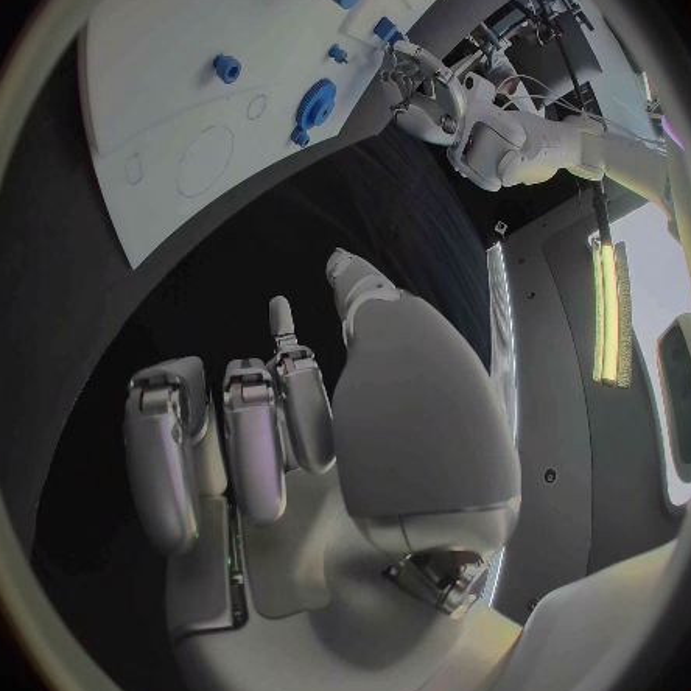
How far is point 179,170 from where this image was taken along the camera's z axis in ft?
0.38

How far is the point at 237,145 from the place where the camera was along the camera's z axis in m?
0.16

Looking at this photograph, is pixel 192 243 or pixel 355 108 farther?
pixel 355 108

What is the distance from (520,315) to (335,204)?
197.5 cm

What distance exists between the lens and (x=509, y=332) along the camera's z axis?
1.67 m

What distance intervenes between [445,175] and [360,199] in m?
2.09

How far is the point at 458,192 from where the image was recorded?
221.8cm

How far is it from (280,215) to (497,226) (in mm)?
2992

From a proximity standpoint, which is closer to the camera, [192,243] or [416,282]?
[192,243]

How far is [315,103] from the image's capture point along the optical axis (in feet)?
0.61

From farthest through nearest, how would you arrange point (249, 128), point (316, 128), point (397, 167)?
1. point (397, 167)
2. point (316, 128)
3. point (249, 128)

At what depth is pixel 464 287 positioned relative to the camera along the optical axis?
5.222 ft

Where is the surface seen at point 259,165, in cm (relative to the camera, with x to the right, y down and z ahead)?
(-11.2, -18.8, 22.1)

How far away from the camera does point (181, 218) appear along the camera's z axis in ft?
0.53

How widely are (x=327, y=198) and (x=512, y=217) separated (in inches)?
111.79

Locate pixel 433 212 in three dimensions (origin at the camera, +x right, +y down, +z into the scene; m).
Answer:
(0.729, -0.876, 1.510)

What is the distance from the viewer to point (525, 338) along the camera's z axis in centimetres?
149.2

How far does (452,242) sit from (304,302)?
5.267ft

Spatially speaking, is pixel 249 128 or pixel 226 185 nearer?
pixel 249 128

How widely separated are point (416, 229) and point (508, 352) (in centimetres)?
127.6

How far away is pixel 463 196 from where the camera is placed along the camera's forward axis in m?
2.23

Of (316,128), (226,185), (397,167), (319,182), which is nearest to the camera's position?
(226,185)

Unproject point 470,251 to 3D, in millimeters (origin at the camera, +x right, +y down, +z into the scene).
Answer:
(1385, -824, 1985)
